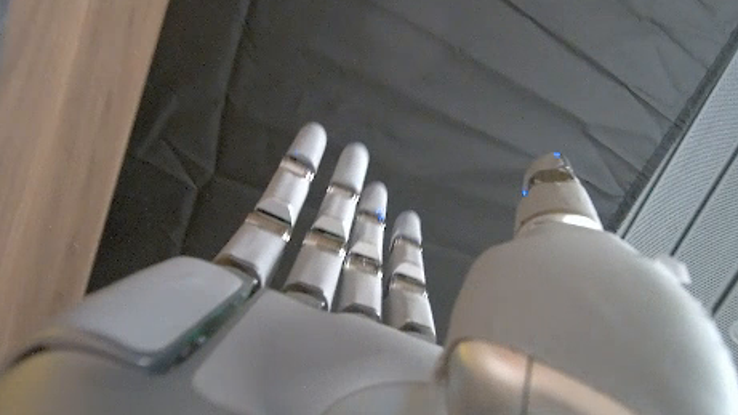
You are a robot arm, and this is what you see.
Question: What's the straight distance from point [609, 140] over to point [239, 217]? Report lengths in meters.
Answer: 0.661 m

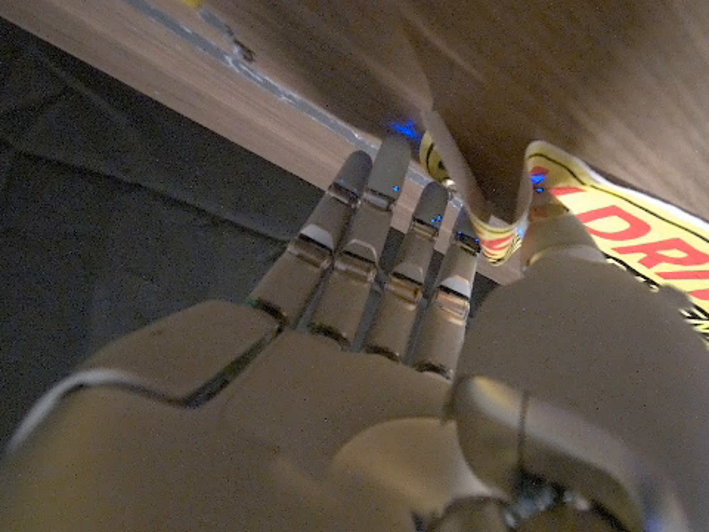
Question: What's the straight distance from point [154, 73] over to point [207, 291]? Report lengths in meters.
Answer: 0.225 m

